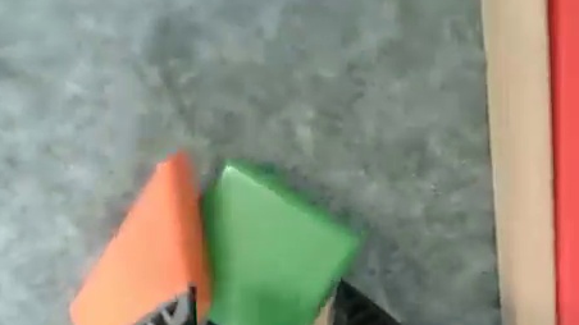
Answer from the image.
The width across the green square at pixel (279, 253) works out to 32 mm.
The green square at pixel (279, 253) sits 124 mm from the camera.
